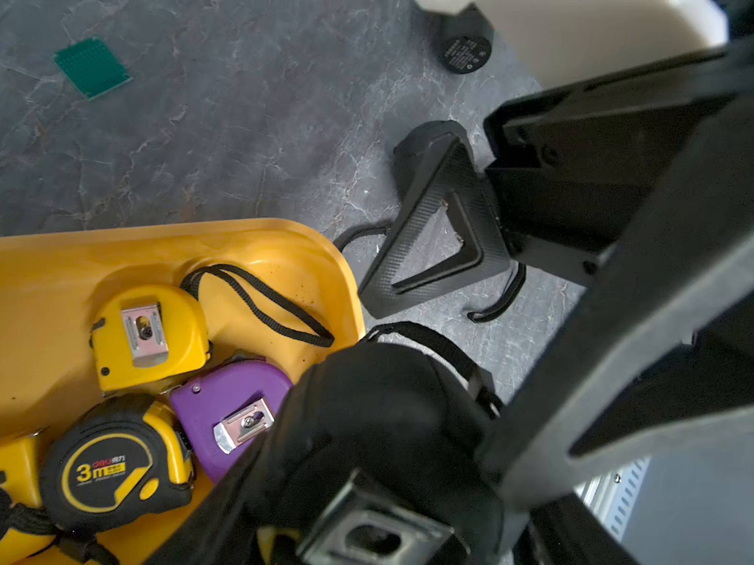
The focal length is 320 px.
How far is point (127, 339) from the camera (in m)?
0.184
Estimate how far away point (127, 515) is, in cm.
17.2
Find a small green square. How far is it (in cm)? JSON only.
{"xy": [88, 63], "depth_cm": 20.3}
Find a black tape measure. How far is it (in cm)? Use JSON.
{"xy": [117, 473], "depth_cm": 17.1}
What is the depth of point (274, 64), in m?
0.249
